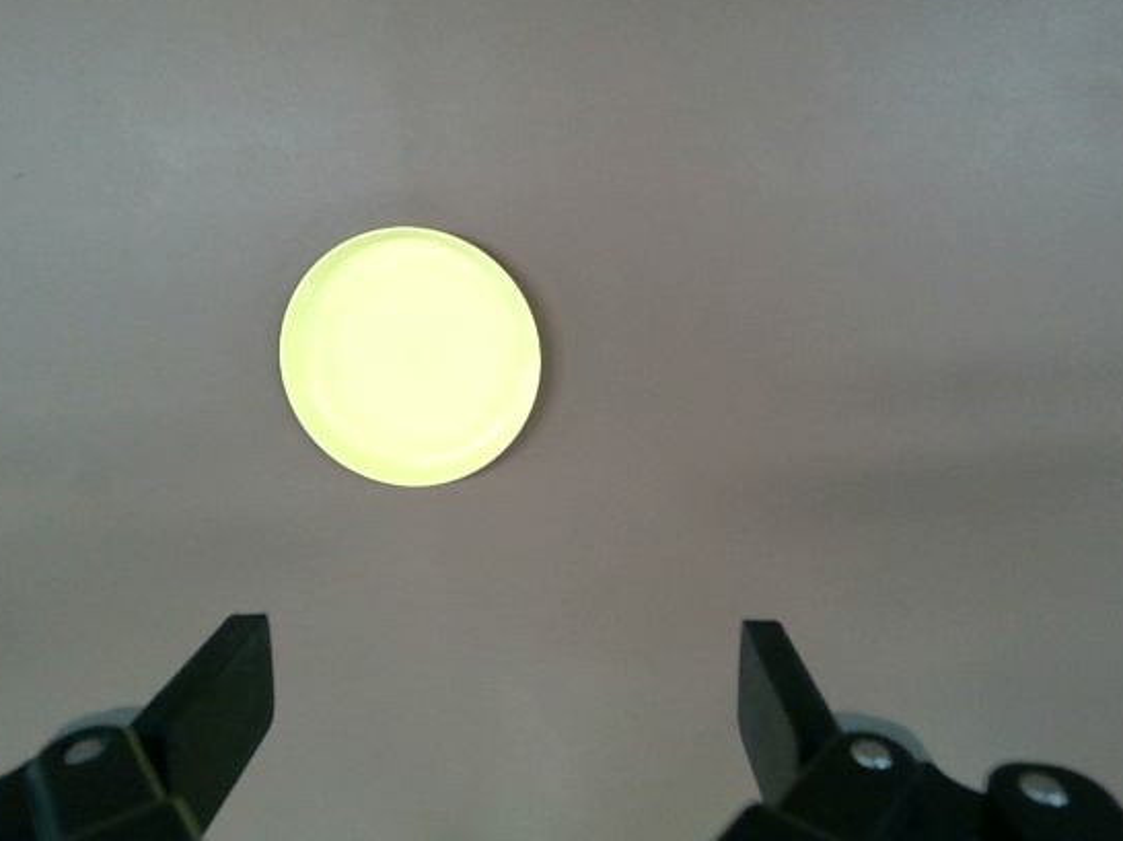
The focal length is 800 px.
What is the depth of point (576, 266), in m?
0.556
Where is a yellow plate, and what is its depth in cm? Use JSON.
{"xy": [410, 354], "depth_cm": 56.5}
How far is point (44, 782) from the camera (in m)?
0.100
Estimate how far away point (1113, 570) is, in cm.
56.7
